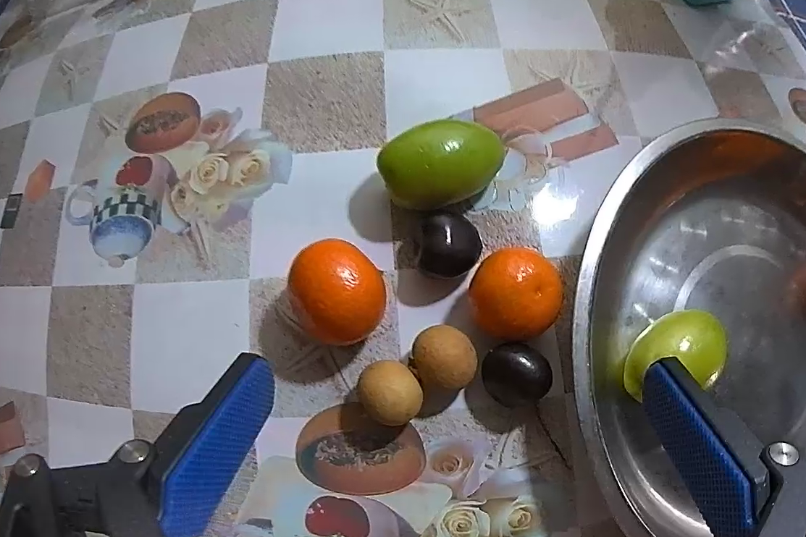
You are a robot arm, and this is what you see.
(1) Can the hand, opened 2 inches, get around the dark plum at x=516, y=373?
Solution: yes
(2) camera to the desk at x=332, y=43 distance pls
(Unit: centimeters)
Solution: about 23.2 centimeters
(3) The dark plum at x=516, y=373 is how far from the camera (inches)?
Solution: about 6.3 inches
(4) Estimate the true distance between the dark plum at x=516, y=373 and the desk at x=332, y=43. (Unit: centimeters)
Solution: about 19.8 centimeters
